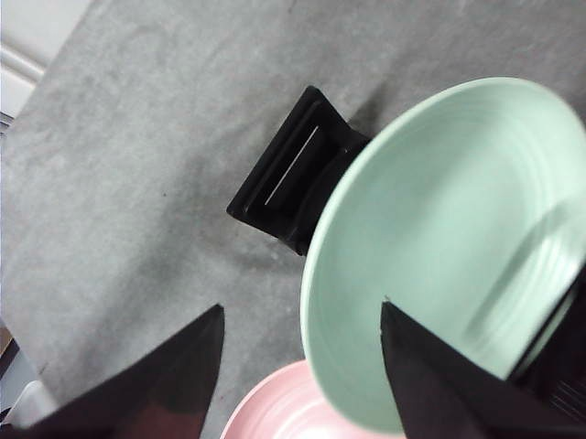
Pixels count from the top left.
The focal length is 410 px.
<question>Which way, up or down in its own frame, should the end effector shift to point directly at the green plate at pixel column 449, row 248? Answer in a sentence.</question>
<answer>In the end effector's frame, pointing straight at the green plate at pixel column 449, row 248 requires the gripper to move down.</answer>
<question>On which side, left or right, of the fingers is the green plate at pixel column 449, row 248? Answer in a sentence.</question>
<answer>From the hand's current position, the green plate at pixel column 449, row 248 is to the right.</answer>
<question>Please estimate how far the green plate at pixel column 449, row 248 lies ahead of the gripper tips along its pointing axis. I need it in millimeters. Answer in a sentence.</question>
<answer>Along where the gripper points, the separation between its tips and the green plate at pixel column 449, row 248 is 112 mm.</answer>
